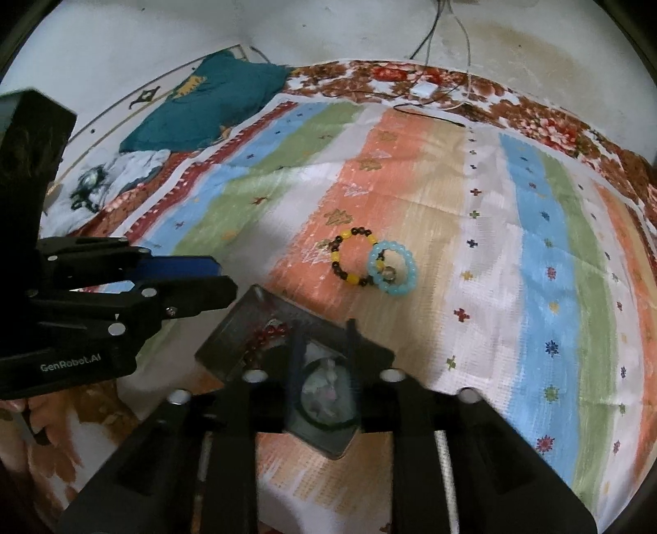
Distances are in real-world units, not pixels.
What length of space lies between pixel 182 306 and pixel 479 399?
125 millimetres

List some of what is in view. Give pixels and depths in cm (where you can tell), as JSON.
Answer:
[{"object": "yellow bracelet", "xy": [349, 257]}, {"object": "blue bracelet", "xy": [392, 267]}, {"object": "cloth", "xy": [534, 288], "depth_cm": 24.6}]

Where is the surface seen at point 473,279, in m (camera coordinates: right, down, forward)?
(0.176, 0.012, 0.269)

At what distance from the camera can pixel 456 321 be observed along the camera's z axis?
24.1 centimetres

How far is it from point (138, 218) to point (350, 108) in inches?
23.62

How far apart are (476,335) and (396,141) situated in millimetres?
414

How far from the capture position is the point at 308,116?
1.958 ft

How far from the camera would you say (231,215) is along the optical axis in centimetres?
38.0

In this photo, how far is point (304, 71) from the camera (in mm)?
805

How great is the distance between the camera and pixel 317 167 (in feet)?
1.348

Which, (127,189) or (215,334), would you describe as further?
(127,189)

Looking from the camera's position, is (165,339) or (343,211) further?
(343,211)

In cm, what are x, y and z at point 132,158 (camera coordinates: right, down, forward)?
(-58.5, -33.1, 53.5)

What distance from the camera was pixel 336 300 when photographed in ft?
0.908

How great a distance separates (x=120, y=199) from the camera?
45.6 cm

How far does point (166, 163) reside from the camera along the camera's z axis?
0.547m

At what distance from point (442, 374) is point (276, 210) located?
0.313 metres

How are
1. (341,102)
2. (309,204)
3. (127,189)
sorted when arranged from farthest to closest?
1. (341,102)
2. (127,189)
3. (309,204)
